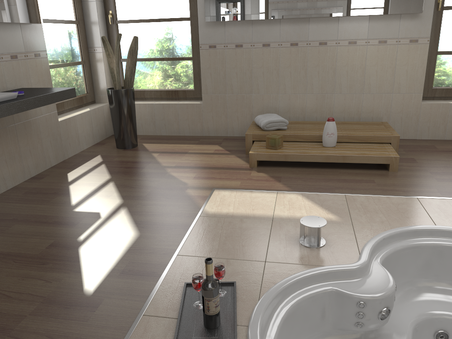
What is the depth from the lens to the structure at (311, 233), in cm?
225.3
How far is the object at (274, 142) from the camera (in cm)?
365.5
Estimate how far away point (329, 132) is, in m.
3.58
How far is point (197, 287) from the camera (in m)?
1.70
